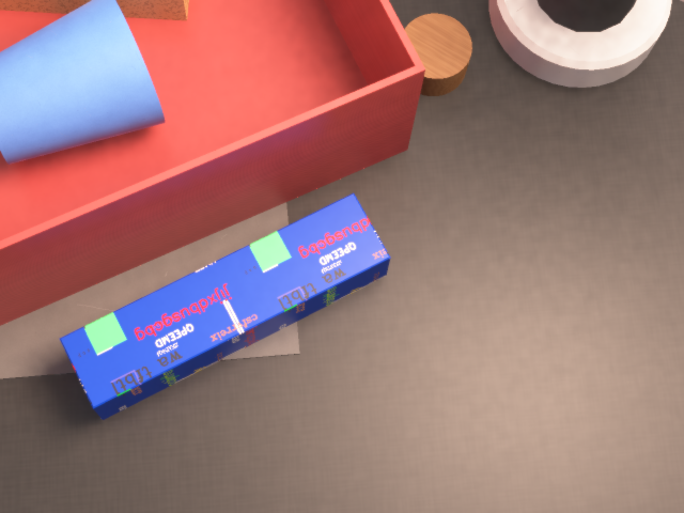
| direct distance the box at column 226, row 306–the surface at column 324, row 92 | 17 cm |
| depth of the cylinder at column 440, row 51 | 82 cm |
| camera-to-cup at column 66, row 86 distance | 74 cm |
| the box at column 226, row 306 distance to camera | 74 cm |
